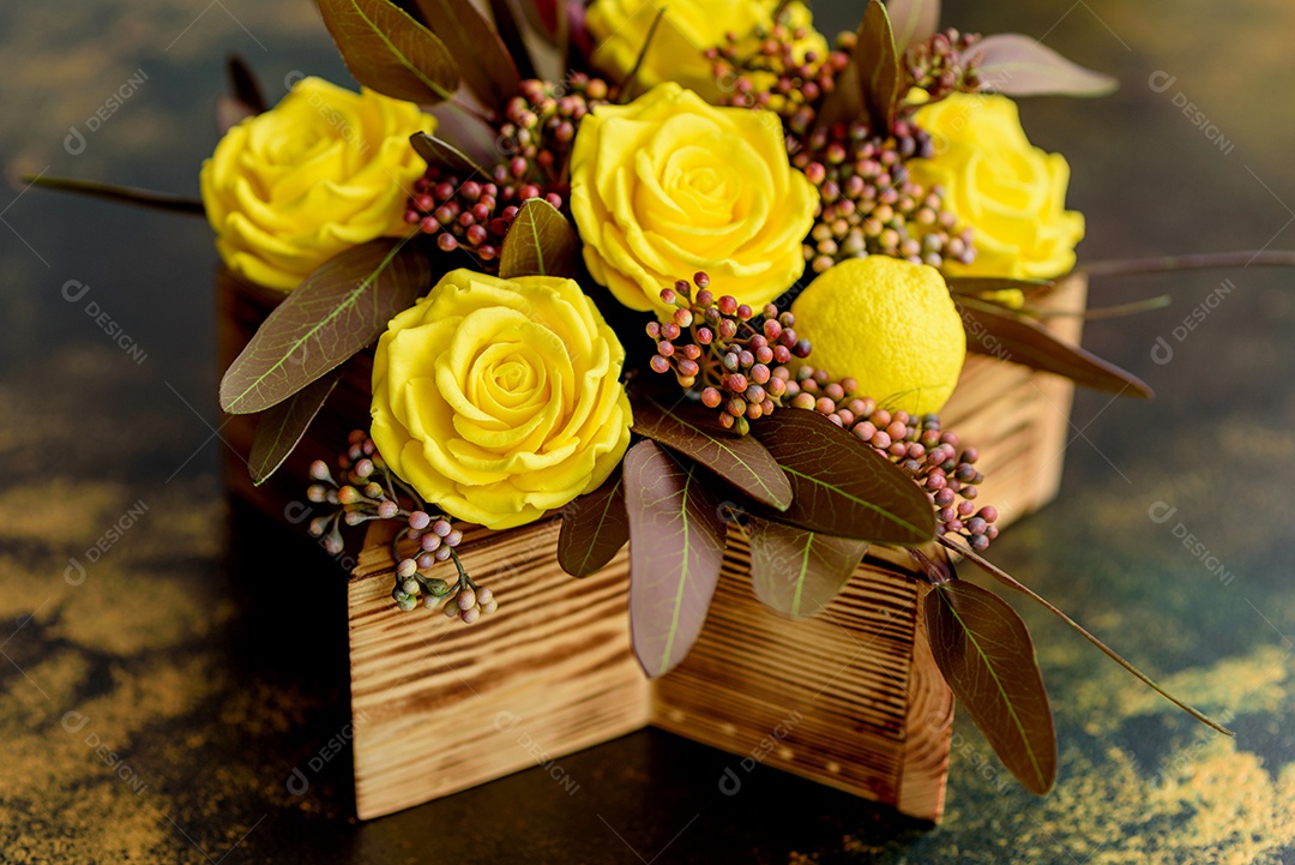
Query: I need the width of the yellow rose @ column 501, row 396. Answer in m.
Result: 0.064 m
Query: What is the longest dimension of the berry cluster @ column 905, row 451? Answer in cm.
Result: 6.9 cm
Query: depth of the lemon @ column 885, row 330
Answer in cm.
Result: 52.8 cm
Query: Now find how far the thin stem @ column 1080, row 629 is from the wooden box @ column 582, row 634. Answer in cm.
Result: 14.2 cm
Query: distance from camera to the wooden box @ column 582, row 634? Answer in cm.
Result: 55.4 cm
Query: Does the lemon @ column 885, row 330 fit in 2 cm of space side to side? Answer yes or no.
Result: no
